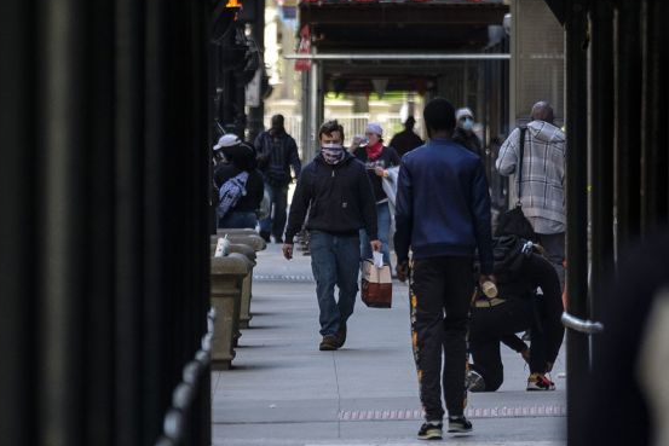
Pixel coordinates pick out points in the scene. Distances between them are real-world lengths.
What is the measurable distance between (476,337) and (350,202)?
911 centimetres

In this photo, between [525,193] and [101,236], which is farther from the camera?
[525,193]

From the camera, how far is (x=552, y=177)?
32710mm

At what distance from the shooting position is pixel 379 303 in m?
43.7

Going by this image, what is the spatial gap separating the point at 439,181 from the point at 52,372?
16.9 m

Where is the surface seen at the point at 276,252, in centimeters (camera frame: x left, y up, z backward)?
(92, -46, -7114)

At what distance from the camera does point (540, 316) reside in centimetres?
2786

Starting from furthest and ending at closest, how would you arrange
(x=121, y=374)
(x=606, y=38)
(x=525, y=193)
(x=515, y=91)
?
(x=515, y=91) > (x=525, y=193) > (x=606, y=38) > (x=121, y=374)

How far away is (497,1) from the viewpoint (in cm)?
5993

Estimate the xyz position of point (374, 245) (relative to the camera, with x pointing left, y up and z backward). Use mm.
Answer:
(-351, -202, -39562)

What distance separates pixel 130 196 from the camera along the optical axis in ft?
36.3

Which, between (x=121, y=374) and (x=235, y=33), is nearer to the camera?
(x=121, y=374)

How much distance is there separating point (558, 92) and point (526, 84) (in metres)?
1.05

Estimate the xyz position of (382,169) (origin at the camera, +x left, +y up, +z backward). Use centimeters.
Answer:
(-59, 65, -5501)

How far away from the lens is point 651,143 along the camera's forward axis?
1768 cm

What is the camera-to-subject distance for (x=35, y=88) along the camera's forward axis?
7.26 m

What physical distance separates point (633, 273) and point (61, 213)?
244 centimetres

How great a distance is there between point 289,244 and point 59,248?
160 feet

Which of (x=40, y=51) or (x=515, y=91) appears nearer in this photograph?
(x=40, y=51)

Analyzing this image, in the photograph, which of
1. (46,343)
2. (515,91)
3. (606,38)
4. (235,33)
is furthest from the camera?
(235,33)

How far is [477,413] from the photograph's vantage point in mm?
27259

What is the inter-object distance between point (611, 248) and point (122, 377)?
926 cm

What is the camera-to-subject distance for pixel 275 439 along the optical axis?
83.2 feet
